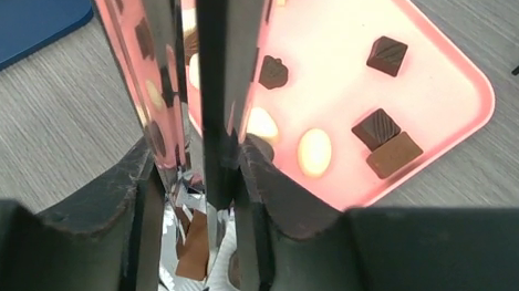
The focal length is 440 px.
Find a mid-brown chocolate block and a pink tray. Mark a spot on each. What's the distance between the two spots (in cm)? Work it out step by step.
Mid-brown chocolate block: at (400, 152), depth ~ 32.1 cm
Pink tray: at (439, 100), depth ~ 35.1 cm
Gap in the image plane ~ 6.0 cm
Depth gap = 35.1 - 32.1 = 3.0 cm
Total distance = sqrt(gap in the image plane**2 + depth gap**2) = sqrt(6.0**2 + 3.0**2) = 6.7 cm
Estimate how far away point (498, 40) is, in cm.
37.4
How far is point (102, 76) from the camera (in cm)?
37.8
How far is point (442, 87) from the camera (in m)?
0.35
